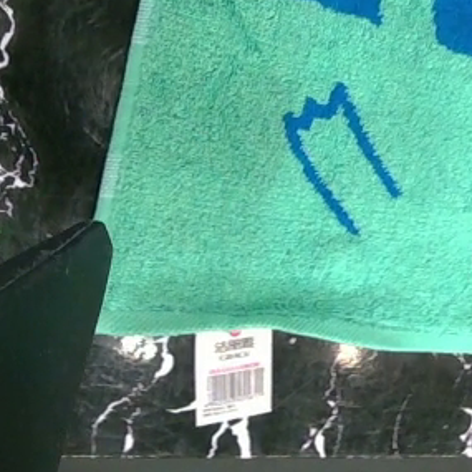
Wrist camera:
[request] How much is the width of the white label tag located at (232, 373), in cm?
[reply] 3.1 centimeters
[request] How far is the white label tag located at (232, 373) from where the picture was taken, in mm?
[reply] It's about 248 millimeters away.
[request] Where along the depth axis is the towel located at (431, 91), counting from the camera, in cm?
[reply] Roughly 25.0 centimeters from the viewpoint.
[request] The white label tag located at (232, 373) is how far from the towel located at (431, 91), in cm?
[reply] Just about 13.3 centimeters.
